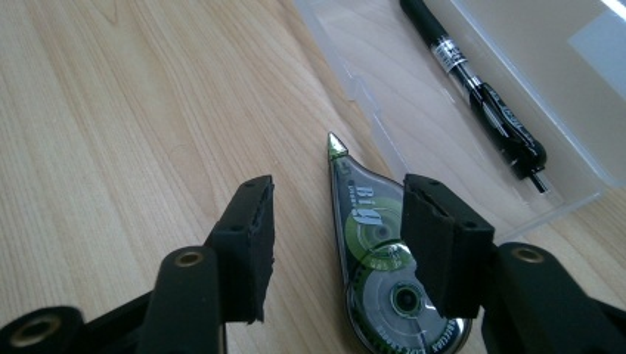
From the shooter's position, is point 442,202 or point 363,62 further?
point 363,62

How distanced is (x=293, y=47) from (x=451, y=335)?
162mm

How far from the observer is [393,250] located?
12.9 cm

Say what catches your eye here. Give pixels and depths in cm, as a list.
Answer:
- correction tape dispenser [380, 258]: 12.8 cm

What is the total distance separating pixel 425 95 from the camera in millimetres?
173

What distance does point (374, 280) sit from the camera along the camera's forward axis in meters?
0.124

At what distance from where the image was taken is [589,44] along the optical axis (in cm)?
16.2

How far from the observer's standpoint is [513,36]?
0.186 metres

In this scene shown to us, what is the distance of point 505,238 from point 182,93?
0.584ft

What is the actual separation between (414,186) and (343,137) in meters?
0.079

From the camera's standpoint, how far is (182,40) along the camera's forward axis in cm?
18.9

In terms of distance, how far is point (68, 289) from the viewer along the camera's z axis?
13.9cm

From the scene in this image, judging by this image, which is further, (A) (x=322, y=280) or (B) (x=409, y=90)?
(B) (x=409, y=90)

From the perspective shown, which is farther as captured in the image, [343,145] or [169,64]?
[169,64]

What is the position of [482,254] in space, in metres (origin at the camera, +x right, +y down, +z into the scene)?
(0.037, 0.017, 0.069)

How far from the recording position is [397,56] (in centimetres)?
18.3

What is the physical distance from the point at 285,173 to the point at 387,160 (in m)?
0.051

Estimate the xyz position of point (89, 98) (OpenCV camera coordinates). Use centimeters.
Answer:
(-12.2, -4.3, 17.5)
